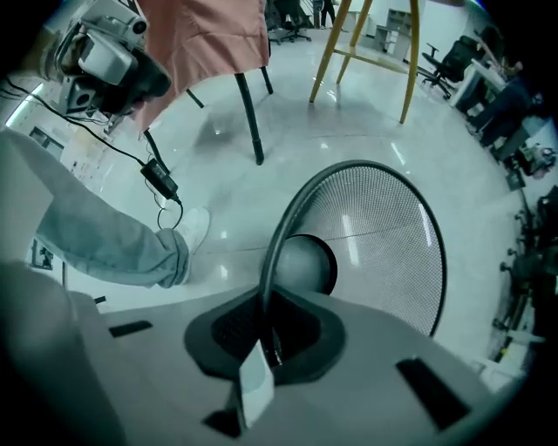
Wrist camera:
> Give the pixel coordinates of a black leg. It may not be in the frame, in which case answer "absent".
(248, 118)
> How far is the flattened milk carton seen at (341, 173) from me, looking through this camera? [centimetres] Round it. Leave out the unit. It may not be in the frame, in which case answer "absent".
absent
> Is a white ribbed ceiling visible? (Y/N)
N
